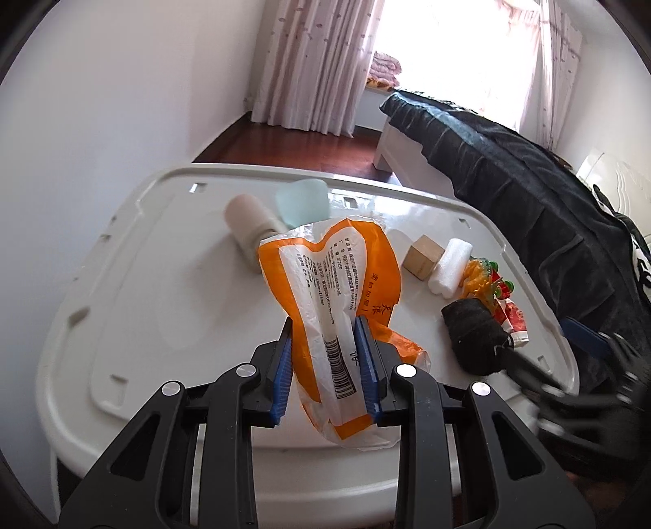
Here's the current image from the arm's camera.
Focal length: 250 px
The orange wrapper seen at x=332, y=285 — depth, in m? Digits only.
=> 0.119
How far into the scene is the point at x=337, y=311, counting from the camera, in m? Digits only.
=> 0.115
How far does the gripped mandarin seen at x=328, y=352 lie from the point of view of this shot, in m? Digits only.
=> not in view
How far does the point at x=179, y=431 lie from the point of view of this shot, in m? Digits only.
=> 0.049
